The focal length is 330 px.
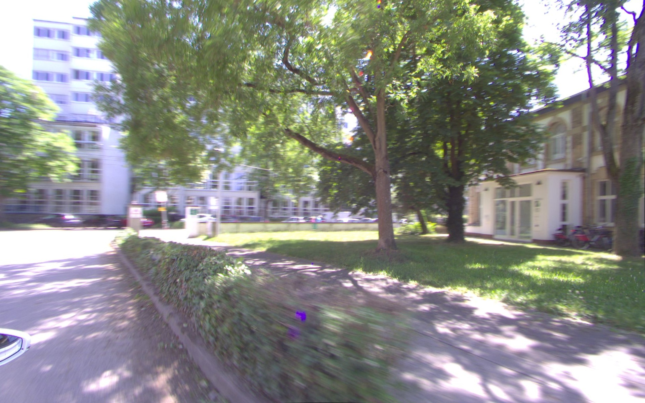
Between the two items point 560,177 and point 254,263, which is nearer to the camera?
point 254,263

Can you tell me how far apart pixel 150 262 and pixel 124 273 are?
6.82 feet

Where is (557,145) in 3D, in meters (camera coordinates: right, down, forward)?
(14.22, -3.61, 19.98)

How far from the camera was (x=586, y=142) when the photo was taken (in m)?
17.2

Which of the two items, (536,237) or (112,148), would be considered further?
(112,148)

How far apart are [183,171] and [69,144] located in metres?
29.6

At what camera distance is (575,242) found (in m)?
14.7

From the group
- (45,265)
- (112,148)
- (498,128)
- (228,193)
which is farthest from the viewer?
(228,193)

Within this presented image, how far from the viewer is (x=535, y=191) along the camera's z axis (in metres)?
17.8

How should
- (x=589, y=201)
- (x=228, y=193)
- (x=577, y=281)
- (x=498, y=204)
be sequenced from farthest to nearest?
(x=228, y=193), (x=498, y=204), (x=589, y=201), (x=577, y=281)

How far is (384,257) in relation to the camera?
371 inches

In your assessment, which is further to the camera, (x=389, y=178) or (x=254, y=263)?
(x=389, y=178)

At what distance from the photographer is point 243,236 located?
18.4 m

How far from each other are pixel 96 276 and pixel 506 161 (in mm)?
15493

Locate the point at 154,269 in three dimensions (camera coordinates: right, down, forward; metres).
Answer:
(-3.10, 1.10, 6.09)

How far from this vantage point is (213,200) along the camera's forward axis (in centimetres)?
5502

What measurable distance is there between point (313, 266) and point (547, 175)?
596 inches

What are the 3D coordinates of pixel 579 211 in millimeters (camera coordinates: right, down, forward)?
(13418, 179, 17256)

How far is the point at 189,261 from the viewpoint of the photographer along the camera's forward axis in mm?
4485

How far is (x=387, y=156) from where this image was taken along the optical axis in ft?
33.2

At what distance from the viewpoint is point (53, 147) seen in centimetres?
3078

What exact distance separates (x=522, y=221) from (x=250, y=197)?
127 feet

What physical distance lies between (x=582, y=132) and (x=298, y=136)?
15718 millimetres
